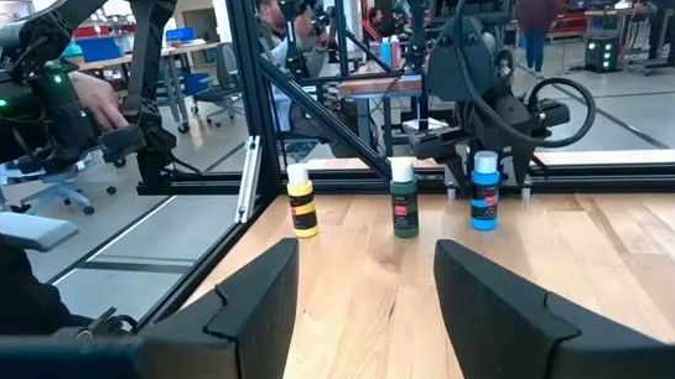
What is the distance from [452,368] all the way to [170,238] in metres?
2.33

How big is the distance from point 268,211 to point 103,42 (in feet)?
12.32

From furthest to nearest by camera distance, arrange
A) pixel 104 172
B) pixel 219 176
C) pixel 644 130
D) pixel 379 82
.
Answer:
pixel 104 172
pixel 644 130
pixel 379 82
pixel 219 176

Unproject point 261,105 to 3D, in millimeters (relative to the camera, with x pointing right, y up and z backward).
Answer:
(-123, 137, -655)

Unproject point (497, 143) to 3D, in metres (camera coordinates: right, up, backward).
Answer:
(0.177, 0.052, -0.447)

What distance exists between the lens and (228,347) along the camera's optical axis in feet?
0.18

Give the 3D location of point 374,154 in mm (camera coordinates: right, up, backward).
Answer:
(59, 57, -646)

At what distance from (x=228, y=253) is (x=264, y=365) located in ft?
1.63

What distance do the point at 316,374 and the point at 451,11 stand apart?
0.38m

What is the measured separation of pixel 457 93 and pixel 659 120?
4217 millimetres

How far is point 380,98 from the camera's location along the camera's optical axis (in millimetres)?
1860

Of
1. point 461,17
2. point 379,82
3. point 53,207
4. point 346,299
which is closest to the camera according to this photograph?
point 461,17

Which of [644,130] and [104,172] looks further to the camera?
[104,172]

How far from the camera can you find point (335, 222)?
591mm

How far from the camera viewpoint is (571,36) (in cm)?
563.0

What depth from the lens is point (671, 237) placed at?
0.47m

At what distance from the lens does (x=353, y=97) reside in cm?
188.2

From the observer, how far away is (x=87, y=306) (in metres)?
1.84

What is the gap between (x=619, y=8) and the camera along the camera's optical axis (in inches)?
202.15

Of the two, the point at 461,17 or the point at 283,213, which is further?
the point at 283,213

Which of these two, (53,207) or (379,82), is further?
(53,207)

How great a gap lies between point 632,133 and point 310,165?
3564 millimetres

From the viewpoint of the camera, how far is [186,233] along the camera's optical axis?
7.994 ft
